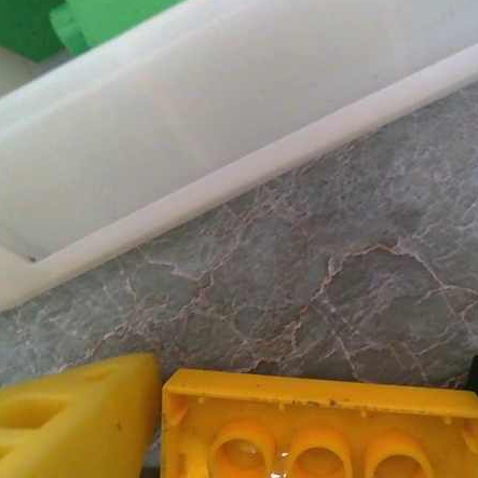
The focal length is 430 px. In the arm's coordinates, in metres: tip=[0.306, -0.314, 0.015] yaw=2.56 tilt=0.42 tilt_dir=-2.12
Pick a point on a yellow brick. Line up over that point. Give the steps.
Yellow brick: at (324, 413)
Going straight down, the gripper lands at: (308, 377)
Error right in the picture ≈ 0.003 m
Error up in the picture ≈ -0.001 m
Picture right, in the arm's axes = (cos(yaw), sin(yaw)) = (cos(2.56), sin(2.56)) = (-0.836, 0.549)
Picture up, in the arm's axes = (-sin(yaw), cos(yaw)) = (-0.549, -0.836)
Move = error right × picture right + error up × picture up = 0.003 × (-0.836, 0.549) + (-0.001) × (-0.549, -0.836) = (-0.002, 0.002) m
Target = tip + move = (0.306, -0.314) + (-0.002, 0.002) = (0.304, -0.312) m
Length of the move = √((-0.002)² + 0.002²) = 0.003 m
Lined up already (within 0.02 m)? 0.003 < 0.02, so yes
